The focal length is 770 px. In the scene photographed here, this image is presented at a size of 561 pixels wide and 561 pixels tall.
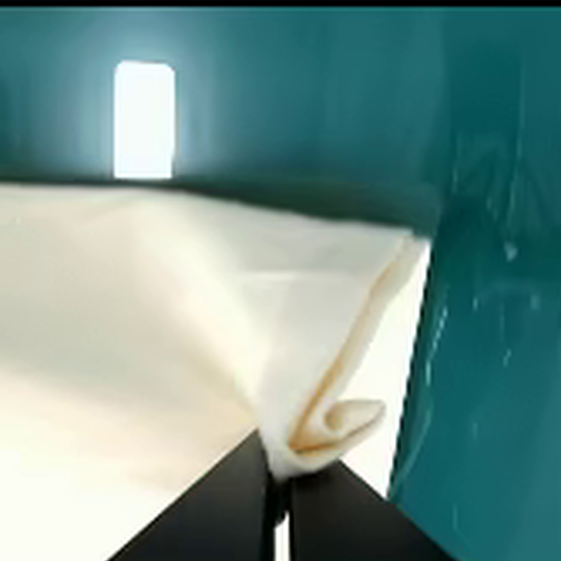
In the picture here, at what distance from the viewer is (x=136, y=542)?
0.108m

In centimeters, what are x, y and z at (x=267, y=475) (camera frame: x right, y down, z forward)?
(-0.2, 3.5, 13.8)

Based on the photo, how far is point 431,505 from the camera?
0.287 m

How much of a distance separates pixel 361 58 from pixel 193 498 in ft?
0.563

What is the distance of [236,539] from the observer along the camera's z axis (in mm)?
111

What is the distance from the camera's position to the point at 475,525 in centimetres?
28.6

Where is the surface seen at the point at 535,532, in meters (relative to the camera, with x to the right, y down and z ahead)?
(0.093, 0.092, 0.282)

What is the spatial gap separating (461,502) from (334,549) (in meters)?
0.192

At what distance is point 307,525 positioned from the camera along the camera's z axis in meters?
0.117

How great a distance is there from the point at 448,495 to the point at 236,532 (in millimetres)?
189

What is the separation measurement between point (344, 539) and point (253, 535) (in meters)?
0.014

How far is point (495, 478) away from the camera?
28.0cm

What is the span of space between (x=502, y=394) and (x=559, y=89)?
0.335ft

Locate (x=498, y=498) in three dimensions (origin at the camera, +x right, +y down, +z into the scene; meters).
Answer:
(0.080, 0.080, 0.282)

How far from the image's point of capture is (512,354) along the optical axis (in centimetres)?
26.8

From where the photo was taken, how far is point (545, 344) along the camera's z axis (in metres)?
0.265

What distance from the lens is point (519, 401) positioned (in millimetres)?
271
